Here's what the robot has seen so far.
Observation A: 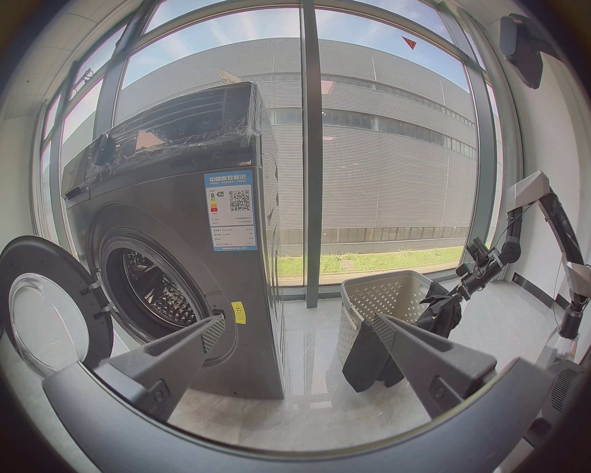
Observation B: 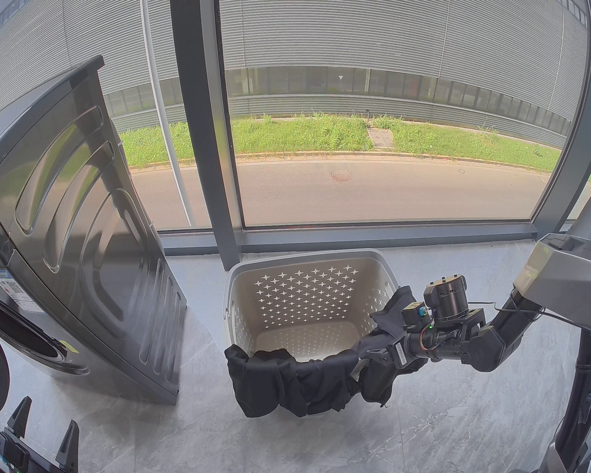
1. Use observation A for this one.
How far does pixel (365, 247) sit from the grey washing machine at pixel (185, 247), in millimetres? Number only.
895
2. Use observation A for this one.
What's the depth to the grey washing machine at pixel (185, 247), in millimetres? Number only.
198
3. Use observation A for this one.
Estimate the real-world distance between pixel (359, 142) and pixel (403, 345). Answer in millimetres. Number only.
878
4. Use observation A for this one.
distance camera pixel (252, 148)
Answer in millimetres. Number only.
164
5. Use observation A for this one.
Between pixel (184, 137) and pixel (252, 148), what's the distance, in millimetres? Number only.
86
